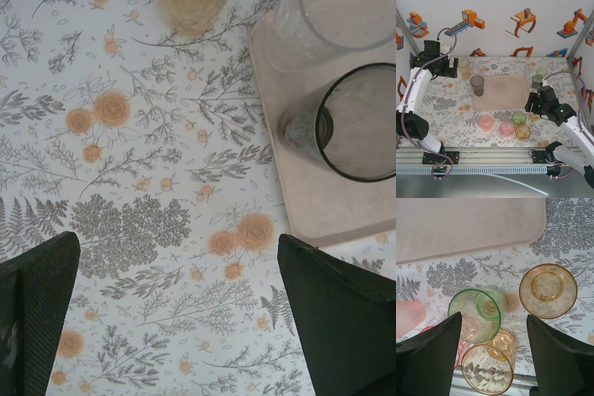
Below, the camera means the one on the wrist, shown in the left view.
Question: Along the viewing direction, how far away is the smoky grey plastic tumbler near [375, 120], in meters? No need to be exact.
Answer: 0.30 m

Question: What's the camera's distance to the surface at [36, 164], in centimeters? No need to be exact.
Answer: 37 cm

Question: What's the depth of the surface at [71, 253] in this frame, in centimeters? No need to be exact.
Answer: 14 cm

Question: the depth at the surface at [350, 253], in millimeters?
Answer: 408 mm

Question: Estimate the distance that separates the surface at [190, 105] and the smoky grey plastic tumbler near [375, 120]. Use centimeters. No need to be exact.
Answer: 18 cm

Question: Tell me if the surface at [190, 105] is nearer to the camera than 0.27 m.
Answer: No

